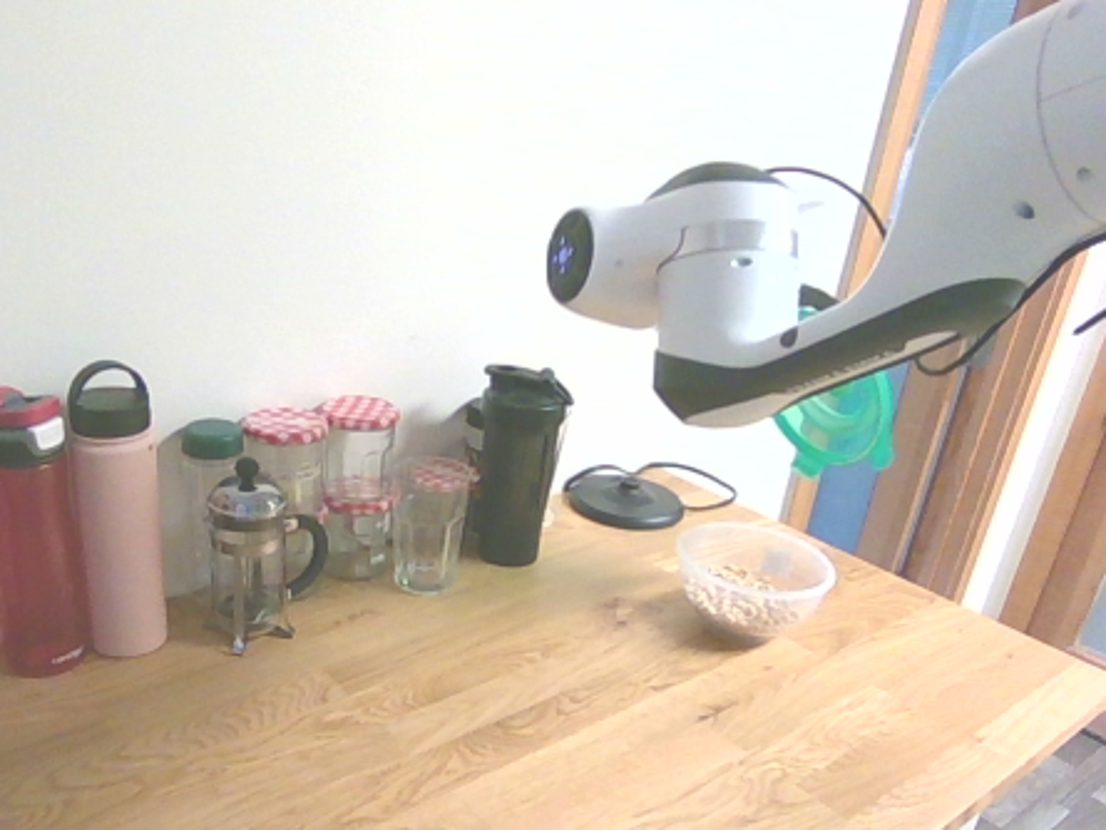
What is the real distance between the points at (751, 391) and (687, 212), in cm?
13.3
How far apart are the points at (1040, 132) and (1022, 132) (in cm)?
0.9
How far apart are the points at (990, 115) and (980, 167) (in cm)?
2.3
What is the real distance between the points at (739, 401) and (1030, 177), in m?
0.221
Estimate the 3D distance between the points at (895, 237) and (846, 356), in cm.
7.3
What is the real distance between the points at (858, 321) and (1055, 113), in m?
0.143
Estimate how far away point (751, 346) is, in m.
0.637
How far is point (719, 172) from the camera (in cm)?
65.8
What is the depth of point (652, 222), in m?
0.679
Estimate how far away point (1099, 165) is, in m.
0.428
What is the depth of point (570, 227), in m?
0.717
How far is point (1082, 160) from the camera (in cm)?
43.1
